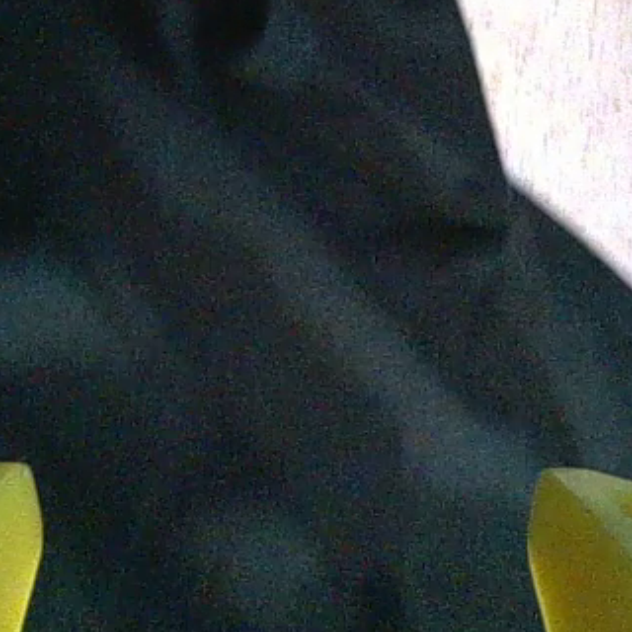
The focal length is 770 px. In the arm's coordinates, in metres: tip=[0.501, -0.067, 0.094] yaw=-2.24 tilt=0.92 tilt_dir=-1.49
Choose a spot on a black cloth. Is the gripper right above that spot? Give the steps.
Black cloth: pixel (68, 155)
Where the gripper would land: (21, 431)
Offset right in the picture ≈ 0.006 m
Offset up in the picture ≈ 0.054 m
Picture right, in the arm's axes = (cos(yaw), sin(yaw)) = (cos(-2.24), sin(-2.24)) = (-0.620, -0.784)
Picture up, in the arm's axes = (-sin(yaw), cos(yaw)) = (0.784, -0.620)
Move = offset right · picture right + offset up · picture up = 0.006 · (-0.620, -0.784) + 0.054 · (0.784, -0.620) = (0.039, -0.038) m
Target = tip + move = (0.501, -0.067) + (0.039, -0.038) = (0.540, -0.105) m
Length of the move = √(0.039² + (-0.038)²) = 0.054 m
Lined up (within 0.02 m)? 0.054 ≥ 0.02, so no
